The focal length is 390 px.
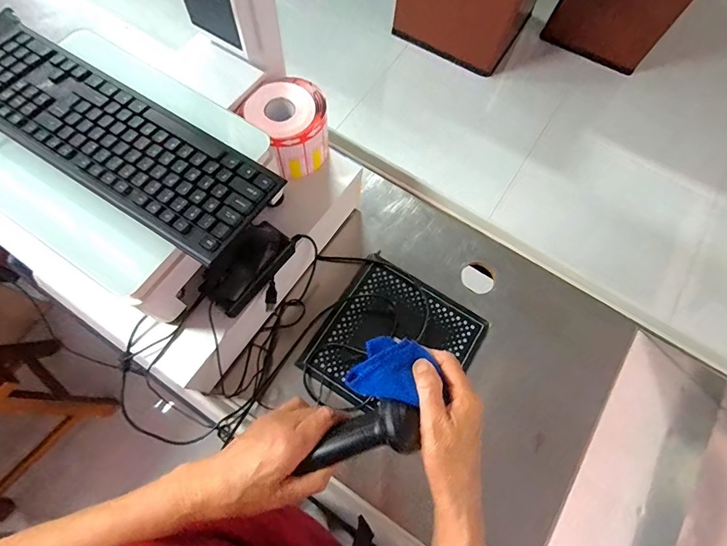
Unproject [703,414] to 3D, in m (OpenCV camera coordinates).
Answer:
(0.594, 0.248, 0.693)

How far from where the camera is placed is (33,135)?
0.432 m

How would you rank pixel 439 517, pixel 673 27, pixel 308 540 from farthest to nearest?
pixel 673 27 > pixel 308 540 > pixel 439 517

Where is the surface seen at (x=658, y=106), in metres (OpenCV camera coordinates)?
(1.325, -0.748, 1.800)

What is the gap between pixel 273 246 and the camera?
52.0 cm

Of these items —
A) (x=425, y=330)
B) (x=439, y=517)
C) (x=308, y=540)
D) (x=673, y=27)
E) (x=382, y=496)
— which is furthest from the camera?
(x=673, y=27)

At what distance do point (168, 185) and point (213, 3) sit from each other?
263mm

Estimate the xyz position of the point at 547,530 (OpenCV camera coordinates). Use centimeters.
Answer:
(26.4, 36.9, 56.2)

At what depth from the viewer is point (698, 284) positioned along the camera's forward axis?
193.1cm

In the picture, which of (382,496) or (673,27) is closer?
(382,496)

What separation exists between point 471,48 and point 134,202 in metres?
1.837

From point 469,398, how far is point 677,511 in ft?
1.902

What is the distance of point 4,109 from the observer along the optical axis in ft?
1.453

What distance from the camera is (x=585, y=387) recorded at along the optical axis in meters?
0.629

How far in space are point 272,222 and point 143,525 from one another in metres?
0.383

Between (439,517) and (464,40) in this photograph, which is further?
(464,40)

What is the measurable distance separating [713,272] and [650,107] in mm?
850

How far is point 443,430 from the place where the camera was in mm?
333

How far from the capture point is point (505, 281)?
701mm

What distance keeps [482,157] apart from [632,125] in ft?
2.368

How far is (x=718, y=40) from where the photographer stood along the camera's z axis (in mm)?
1637

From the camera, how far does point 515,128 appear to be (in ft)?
5.776

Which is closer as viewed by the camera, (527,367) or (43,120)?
(43,120)
